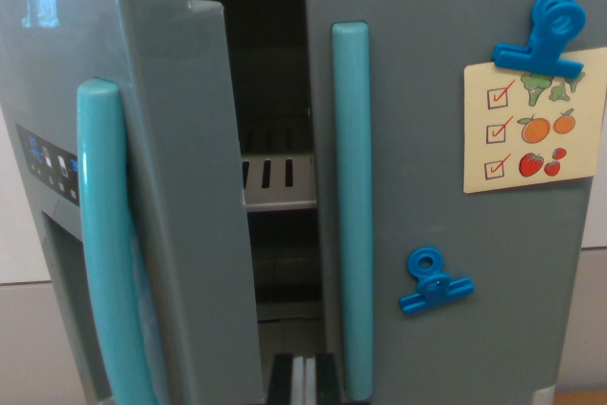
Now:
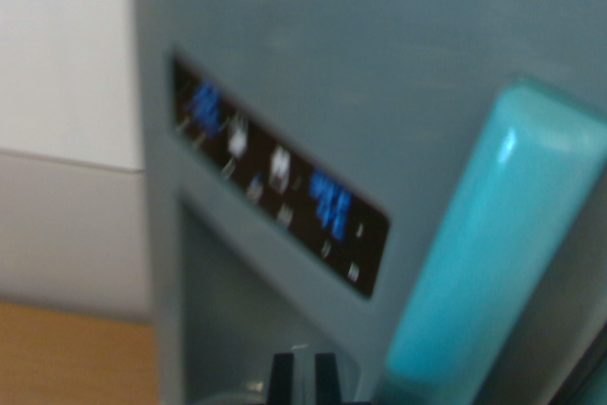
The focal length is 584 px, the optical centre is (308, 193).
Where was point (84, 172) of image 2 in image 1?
[19, 295]
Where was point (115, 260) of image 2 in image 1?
[58, 373]
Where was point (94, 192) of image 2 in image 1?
[30, 312]
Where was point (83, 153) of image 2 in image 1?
[16, 279]
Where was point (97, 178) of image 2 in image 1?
[30, 299]
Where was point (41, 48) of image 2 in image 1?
out of view
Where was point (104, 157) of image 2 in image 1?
[33, 279]
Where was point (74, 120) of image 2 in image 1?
[4, 252]
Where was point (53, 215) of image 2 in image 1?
out of view
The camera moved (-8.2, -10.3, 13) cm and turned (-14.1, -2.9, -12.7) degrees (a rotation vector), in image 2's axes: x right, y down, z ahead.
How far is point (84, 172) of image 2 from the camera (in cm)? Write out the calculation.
Match in image 1: (19, 295)
Lens distortion: small
Without the rotation = (19, 295) rotated by (14.1, 2.9, 12.7) degrees = (55, 89)
Parallax in y = 89 − 172 = -83 px
Pixels from centre = 89 − 193 = -104 px
Depth = (focal length × move down − pixels from centre × move ahead) ÷ parallax = (584 × (-10.3) − (-104) × 13) ÷ (-83) = (-6015.2 − (-1352)) ÷ (-83) = -4663.2 ÷ (-83) = 56.2 cm
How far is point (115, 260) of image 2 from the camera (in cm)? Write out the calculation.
Match in image 1: (58, 373)
Lens distortion: small
Without the rotation = (58, 373) rotated by (14.1, 2.9, 12.7) degrees = (83, 171)
Parallax in y = 171 − 260 = -89 px
Pixels from centre = 171 − 193 = -22 px
Depth = (focal length × move down − pixels from centre × move ahead) ÷ parallax = (584 × (-10.3) − (-22) × 13) ÷ (-89) = (-6015.2 − (-286)) ÷ (-89) = -5729.2 ÷ (-89) = 64.4 cm
